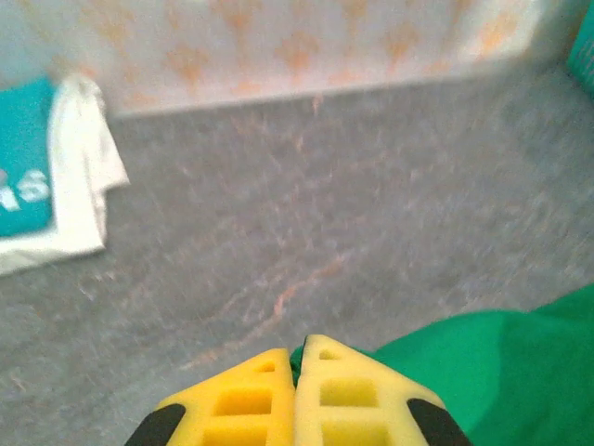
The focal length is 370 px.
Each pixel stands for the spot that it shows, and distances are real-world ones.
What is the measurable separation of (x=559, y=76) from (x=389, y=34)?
260mm

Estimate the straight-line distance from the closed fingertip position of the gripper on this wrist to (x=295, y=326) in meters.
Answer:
0.243

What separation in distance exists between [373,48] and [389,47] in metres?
0.023

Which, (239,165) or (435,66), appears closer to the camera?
(239,165)

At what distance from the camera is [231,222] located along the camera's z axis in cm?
38.3

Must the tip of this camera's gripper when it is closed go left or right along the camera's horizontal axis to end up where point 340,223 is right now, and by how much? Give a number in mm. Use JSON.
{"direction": "right", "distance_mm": 49}

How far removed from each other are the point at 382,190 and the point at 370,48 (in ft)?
0.716

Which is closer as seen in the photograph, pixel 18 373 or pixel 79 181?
pixel 18 373

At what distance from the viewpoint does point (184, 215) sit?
38.6cm

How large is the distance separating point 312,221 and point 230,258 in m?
0.093

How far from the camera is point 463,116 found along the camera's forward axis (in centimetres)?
47.2

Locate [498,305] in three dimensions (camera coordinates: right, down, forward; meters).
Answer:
(0.196, 0.077, 0.344)

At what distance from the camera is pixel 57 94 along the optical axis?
1.365 feet

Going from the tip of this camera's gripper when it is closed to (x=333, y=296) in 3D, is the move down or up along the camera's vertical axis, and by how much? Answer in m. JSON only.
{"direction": "down", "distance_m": 0.034}

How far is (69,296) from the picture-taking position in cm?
33.8

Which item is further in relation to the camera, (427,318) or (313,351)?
(427,318)

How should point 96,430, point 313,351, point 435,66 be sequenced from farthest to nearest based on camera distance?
1. point 435,66
2. point 96,430
3. point 313,351

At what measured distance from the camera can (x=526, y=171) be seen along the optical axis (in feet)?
1.403

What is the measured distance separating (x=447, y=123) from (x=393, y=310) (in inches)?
10.47

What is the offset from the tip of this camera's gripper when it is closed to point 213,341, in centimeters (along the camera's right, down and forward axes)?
(-7.1, 6.9, 22.8)

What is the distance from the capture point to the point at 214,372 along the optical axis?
30.9 cm

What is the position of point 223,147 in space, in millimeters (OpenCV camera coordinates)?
(-82, -91, 434)

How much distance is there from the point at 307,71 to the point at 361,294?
1.058ft

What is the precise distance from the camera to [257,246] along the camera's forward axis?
36.9 centimetres

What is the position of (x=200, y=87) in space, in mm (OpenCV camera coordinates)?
(-123, -183, 488)

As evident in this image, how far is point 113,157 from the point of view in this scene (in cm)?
41.2

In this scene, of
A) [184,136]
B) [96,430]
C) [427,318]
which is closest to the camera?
[96,430]
